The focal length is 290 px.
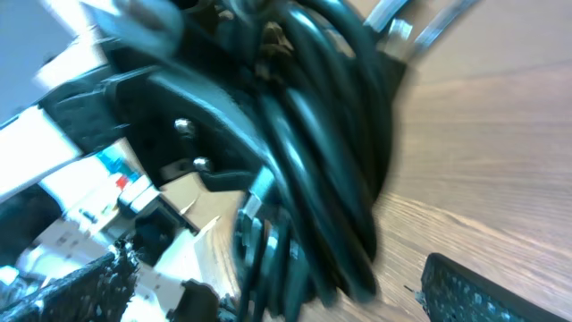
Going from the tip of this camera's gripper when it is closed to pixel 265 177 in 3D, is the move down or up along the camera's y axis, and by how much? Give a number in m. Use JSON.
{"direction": "up", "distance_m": 0.028}

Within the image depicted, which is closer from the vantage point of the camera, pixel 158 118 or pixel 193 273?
pixel 158 118

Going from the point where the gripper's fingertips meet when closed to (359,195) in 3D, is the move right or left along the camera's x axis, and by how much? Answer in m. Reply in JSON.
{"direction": "right", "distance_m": 0.025}

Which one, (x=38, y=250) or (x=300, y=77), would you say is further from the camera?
(x=38, y=250)

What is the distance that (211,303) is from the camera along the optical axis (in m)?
0.430

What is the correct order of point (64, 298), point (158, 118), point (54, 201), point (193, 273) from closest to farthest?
point (64, 298)
point (158, 118)
point (54, 201)
point (193, 273)

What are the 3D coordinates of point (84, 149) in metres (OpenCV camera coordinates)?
(-0.164, -0.008, 0.237)

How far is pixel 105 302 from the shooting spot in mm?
76

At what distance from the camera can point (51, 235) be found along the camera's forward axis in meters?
0.351

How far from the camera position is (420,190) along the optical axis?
1.696ft

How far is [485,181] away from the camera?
0.449 m

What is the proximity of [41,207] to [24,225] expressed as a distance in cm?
2.9

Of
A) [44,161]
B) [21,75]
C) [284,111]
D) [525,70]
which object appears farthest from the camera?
[21,75]

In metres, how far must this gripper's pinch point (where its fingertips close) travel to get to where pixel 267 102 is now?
0.055

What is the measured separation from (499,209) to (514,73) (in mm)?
366

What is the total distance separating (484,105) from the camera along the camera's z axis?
57.9 centimetres

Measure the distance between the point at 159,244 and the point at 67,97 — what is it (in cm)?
331.7

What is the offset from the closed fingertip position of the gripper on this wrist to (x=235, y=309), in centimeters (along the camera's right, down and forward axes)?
(-9.2, 25.0, 45.7)

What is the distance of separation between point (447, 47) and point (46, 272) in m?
0.852

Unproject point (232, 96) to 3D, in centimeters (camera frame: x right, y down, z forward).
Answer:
(-1.8, -2.3, 10.4)

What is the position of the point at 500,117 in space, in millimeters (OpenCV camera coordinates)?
(399, -77, 529)

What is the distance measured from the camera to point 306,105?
95mm

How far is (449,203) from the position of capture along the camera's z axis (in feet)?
1.502

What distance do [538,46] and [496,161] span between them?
10.53 inches

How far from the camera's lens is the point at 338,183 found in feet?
0.300

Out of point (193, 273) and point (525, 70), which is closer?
point (525, 70)

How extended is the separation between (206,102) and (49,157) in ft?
0.750
